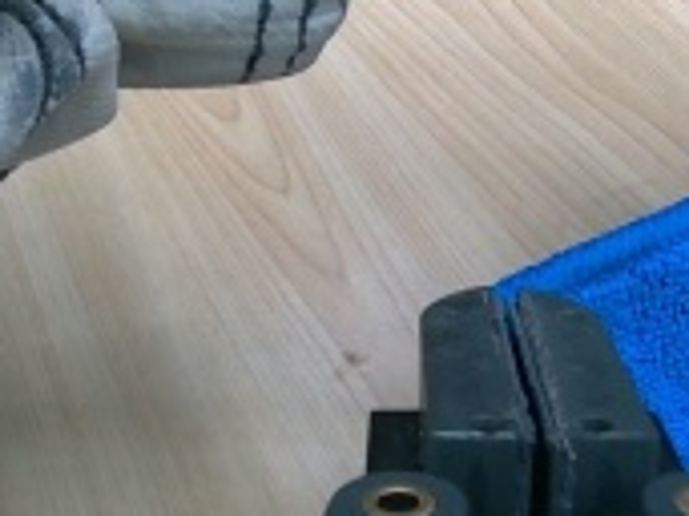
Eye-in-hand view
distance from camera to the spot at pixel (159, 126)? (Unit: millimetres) ~300 mm.
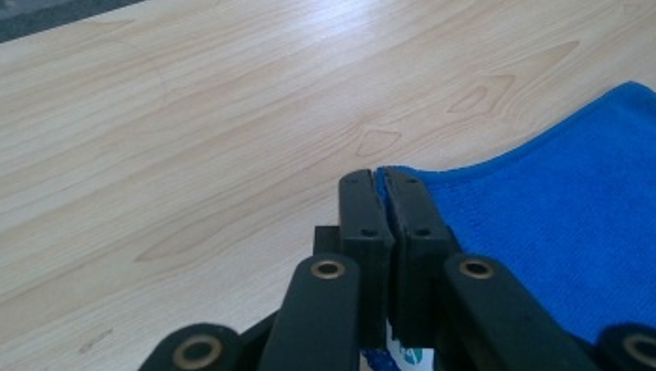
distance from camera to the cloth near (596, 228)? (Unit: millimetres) ~217 mm.
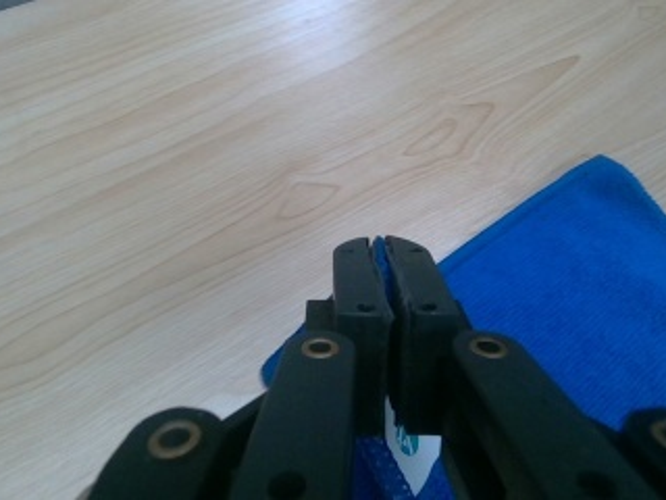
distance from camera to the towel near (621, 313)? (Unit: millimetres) ~186 mm.
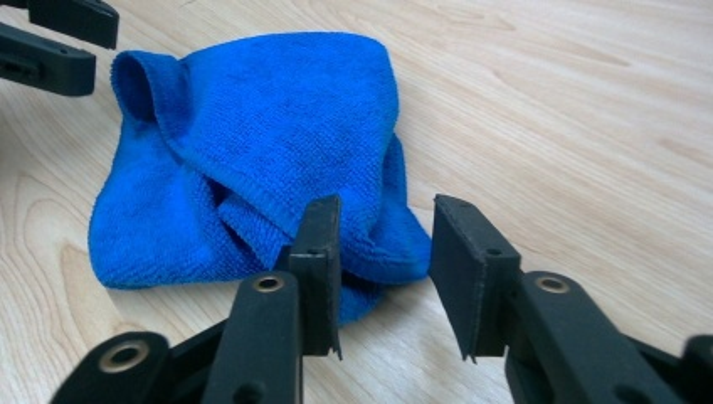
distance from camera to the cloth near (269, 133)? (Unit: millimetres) ~150 mm.
